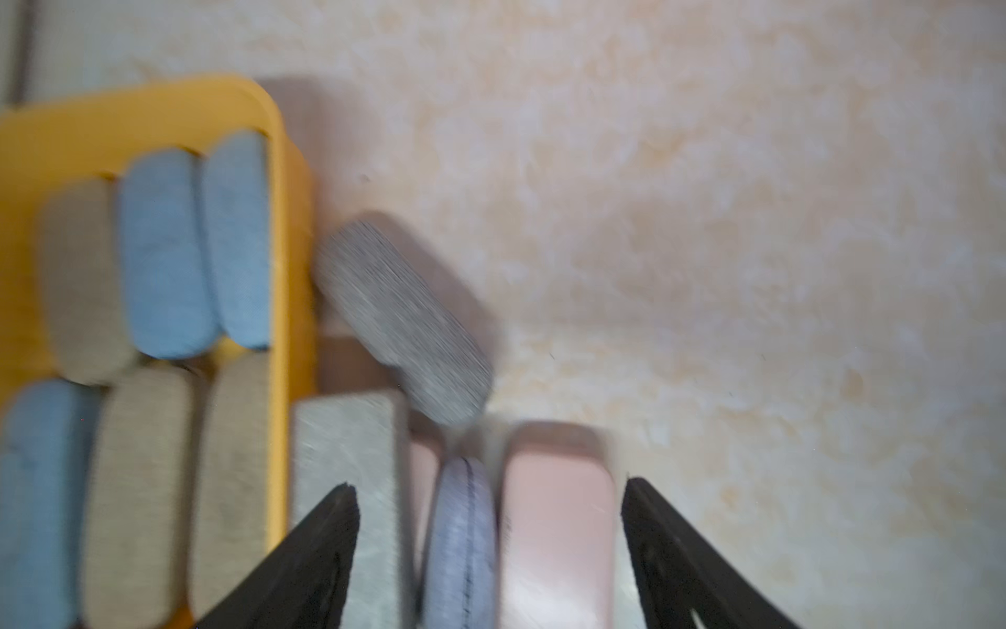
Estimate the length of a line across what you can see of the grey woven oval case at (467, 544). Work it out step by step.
True span ≈ 3.8 cm
Edges: (428, 543), (495, 545)
Span in the image = √((495 - 428)² + (545 - 543)²) = 67 px
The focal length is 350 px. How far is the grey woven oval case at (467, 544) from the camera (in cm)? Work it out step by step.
Distance = focal length × true span / span in the image = 350 × 3.8 / 67 = 19.9 cm
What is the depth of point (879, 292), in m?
0.263
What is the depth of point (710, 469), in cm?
24.7
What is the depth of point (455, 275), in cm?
28.7
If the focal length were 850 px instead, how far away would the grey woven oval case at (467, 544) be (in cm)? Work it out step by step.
Distance = focal length × true span / span in the image = 850 × 3.8 / 67 = 48.2 cm
